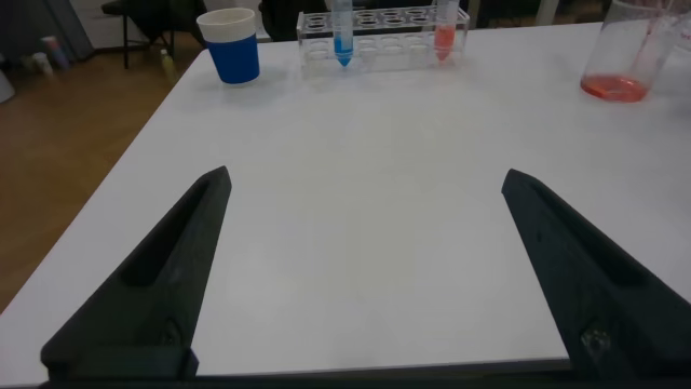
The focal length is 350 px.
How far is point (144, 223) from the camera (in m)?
0.315
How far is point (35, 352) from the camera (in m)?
0.231
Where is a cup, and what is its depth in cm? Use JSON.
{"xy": [227, 25], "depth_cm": 44.0}
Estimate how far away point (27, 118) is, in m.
2.015
